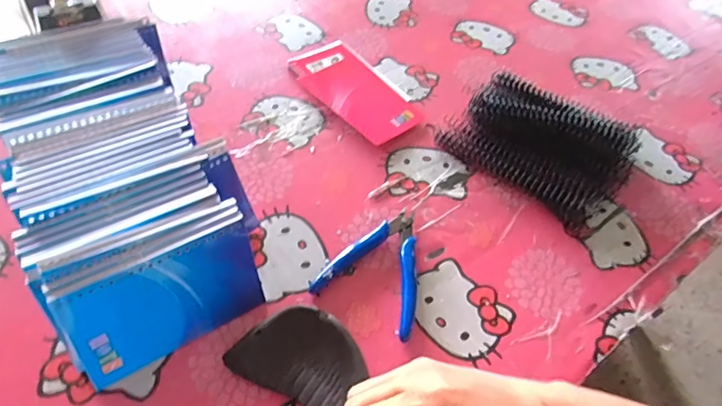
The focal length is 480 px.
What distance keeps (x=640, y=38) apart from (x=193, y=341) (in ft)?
2.335

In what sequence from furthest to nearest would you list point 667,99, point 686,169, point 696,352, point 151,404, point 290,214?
point 696,352 → point 667,99 → point 686,169 → point 290,214 → point 151,404

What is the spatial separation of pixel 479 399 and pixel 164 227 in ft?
0.730

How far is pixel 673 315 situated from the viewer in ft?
4.950

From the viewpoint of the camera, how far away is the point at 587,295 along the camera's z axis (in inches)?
17.00

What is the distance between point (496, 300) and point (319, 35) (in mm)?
391

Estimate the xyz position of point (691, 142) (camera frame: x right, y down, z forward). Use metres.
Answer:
(0.372, -0.069, 0.575)

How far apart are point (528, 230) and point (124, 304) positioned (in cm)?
35.3

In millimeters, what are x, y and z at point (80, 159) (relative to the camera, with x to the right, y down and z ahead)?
(-215, -33, 347)

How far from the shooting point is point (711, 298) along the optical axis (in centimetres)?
156.2

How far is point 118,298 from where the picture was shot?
1.000ft

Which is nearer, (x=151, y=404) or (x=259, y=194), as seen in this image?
(x=151, y=404)

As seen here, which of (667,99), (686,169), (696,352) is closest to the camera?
(686,169)

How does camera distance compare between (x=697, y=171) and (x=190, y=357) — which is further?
(x=697, y=171)

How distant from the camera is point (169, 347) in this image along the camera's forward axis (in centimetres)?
34.1

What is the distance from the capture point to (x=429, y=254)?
432mm

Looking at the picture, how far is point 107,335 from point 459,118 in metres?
0.399

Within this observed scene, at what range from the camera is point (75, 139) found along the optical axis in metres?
0.357

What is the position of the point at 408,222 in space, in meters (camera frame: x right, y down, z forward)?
(0.041, 0.017, 0.441)

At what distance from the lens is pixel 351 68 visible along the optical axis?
1.859ft

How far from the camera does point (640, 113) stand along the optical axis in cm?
59.9

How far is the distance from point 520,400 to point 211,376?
20.6 centimetres

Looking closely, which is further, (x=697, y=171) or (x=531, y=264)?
(x=697, y=171)
